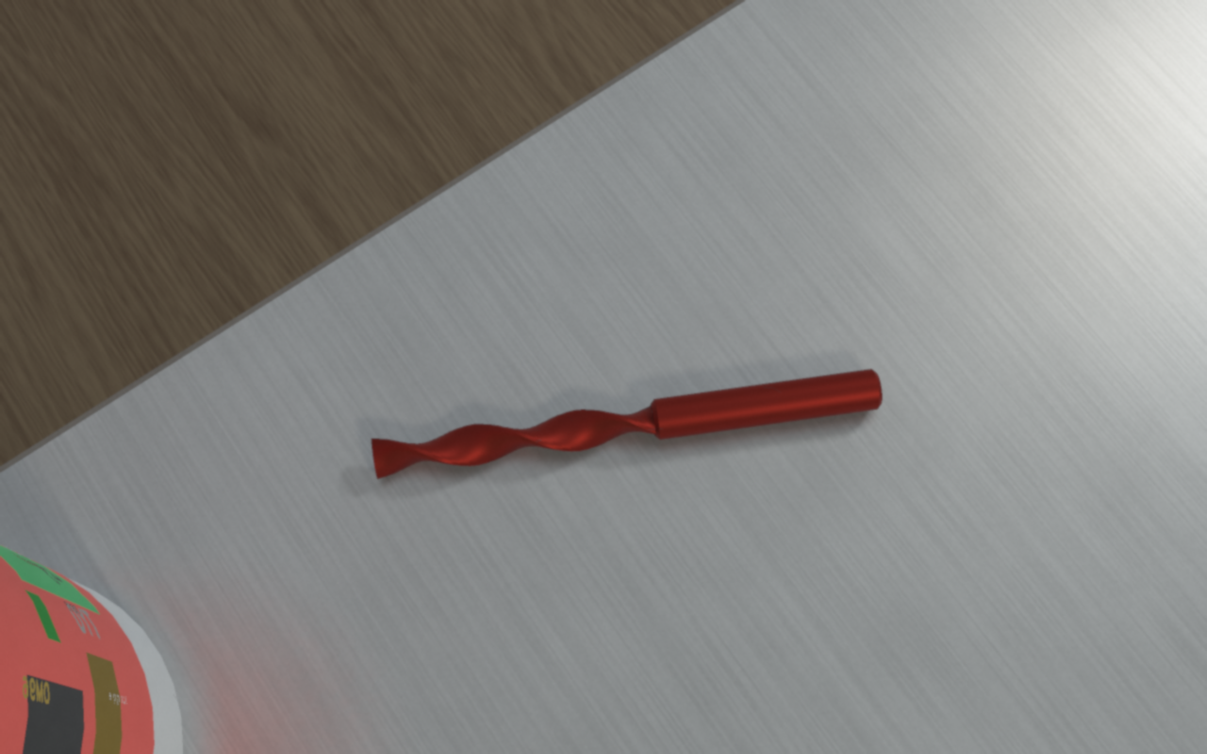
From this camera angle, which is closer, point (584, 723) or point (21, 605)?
point (21, 605)

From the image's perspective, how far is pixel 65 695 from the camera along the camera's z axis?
18.2 centimetres

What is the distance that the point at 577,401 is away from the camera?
247 millimetres

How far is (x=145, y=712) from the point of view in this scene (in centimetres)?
21.3

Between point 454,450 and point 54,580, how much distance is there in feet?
0.218

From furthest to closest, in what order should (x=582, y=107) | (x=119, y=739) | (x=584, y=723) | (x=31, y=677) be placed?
(x=582, y=107), (x=584, y=723), (x=119, y=739), (x=31, y=677)

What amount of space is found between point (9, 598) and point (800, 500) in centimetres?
12.6

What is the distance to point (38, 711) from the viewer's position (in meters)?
0.172

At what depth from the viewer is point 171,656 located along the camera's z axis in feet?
0.766

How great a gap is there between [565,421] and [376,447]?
32 millimetres

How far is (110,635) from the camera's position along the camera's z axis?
0.689 feet

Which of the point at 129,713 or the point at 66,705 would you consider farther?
the point at 129,713

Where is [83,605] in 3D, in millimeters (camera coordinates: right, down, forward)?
(-76, 34, 207)

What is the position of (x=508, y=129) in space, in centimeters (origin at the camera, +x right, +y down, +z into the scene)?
(-7.0, -18.2, 103.8)

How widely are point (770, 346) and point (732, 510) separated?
3.1 cm

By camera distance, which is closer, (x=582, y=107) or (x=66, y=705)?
(x=66, y=705)

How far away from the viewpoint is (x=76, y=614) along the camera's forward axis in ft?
0.655

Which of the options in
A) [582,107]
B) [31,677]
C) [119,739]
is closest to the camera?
[31,677]

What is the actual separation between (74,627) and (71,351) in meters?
0.849

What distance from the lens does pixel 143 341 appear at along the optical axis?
3.245 feet

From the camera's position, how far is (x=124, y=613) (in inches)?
9.21

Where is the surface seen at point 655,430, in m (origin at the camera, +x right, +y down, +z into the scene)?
(0.009, 0.009, 0.239)

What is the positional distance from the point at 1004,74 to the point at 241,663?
0.569 ft
